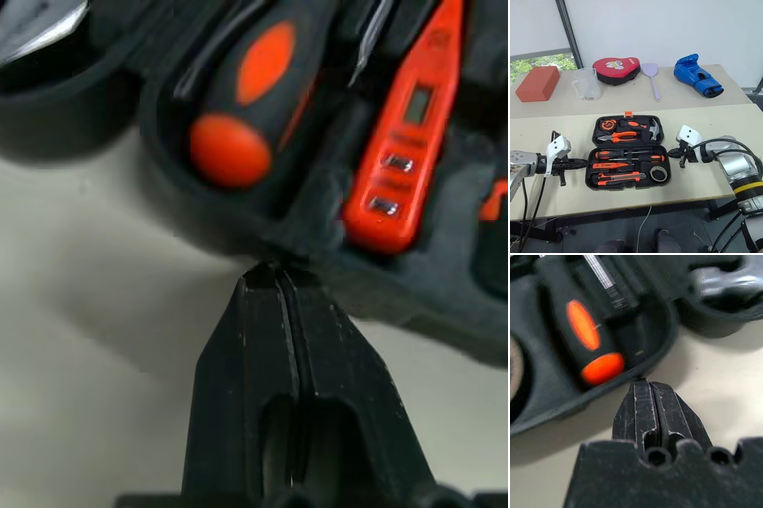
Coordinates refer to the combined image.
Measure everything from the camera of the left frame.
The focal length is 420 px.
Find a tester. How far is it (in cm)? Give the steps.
Position in the image: (410, 147)
Endpoints: (379, 114), (444, 133)
Apparent span = √((444 − 379)² + (133 − 114)²) = 68 px
True span ≈ 1.7 cm
Depth = focal length × true span / apparent span = 420 × 1.7 / 68 = 10.5 cm
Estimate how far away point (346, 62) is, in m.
0.12
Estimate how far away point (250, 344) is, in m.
0.07
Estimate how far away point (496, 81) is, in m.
0.12
